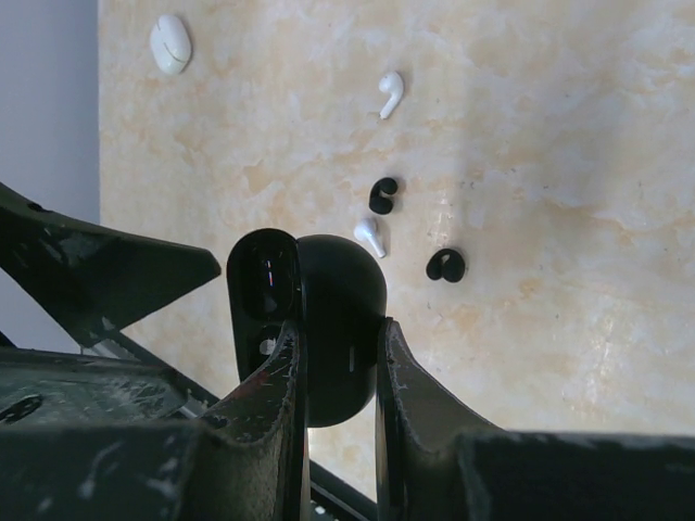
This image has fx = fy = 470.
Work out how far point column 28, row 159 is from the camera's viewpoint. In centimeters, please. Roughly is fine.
I'd say 63 centimeters.
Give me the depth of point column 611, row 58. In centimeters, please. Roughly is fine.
Depth: 24 centimeters.
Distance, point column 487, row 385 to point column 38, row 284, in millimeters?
Around 260 millimeters, point to point.
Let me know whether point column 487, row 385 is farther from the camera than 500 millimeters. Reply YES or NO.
NO
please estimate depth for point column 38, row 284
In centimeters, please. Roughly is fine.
It's about 20 centimeters away.
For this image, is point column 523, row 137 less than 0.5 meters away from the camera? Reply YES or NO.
YES
